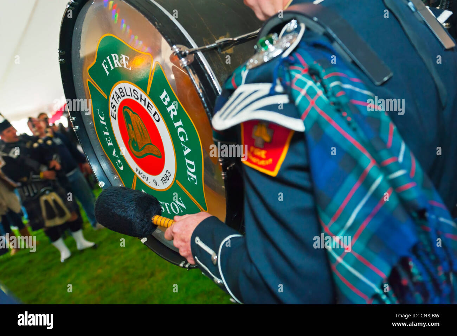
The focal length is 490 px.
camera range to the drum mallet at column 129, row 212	43.3 inches
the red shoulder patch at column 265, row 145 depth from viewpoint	32.1 inches
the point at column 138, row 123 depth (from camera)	49.4 inches
